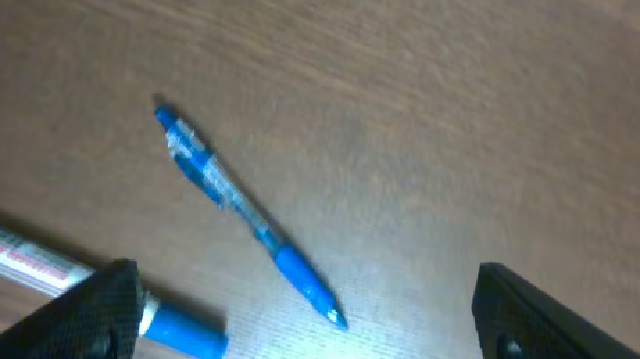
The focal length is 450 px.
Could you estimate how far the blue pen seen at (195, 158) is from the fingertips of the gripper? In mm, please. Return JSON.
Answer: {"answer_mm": 134}
